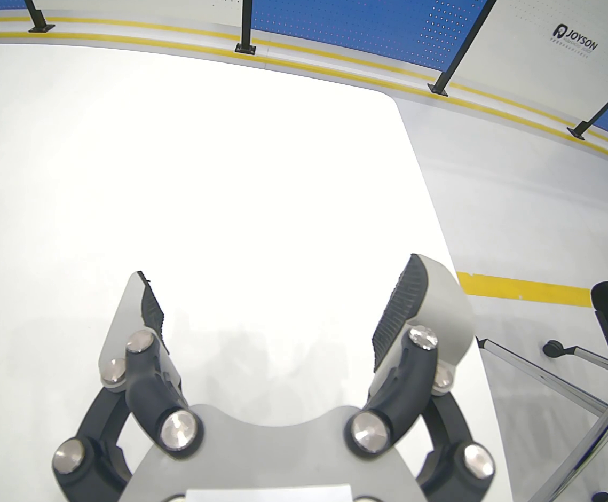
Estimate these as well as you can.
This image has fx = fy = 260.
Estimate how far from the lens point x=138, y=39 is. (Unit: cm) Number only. 140.9
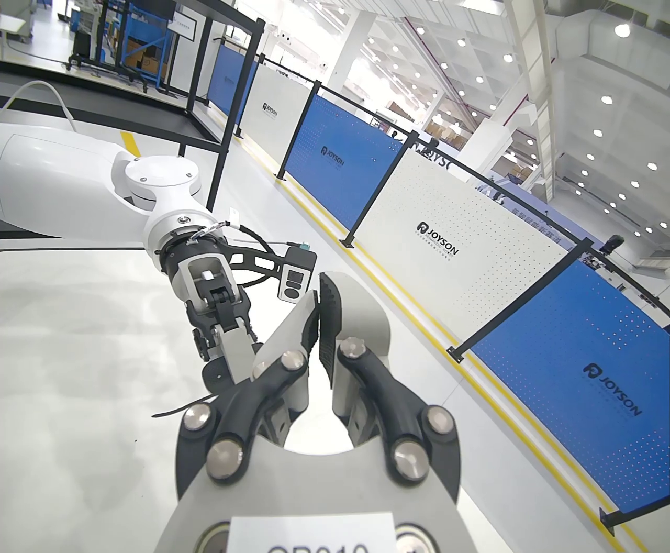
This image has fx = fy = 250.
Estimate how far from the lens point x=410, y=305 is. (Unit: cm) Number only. 195.6
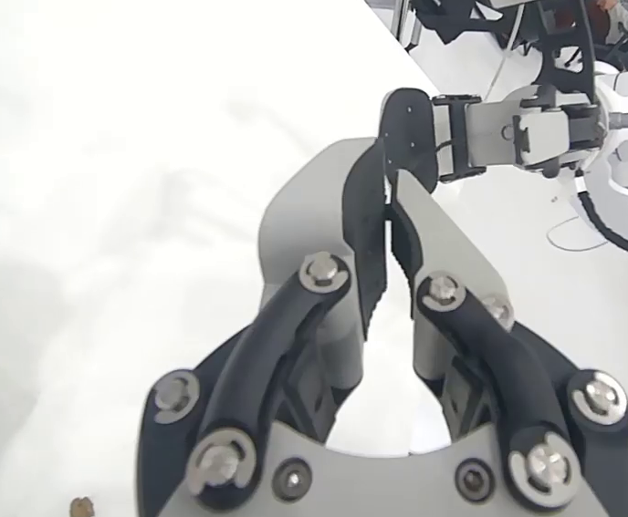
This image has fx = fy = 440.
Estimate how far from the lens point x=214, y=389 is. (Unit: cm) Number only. 7.9
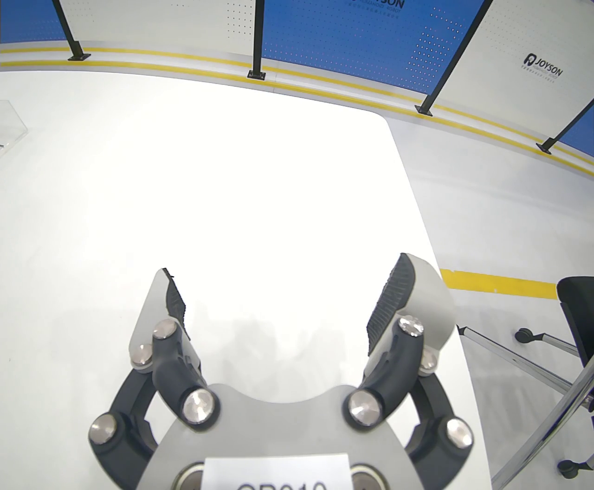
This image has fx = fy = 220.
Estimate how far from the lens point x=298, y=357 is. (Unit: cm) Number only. 17.9
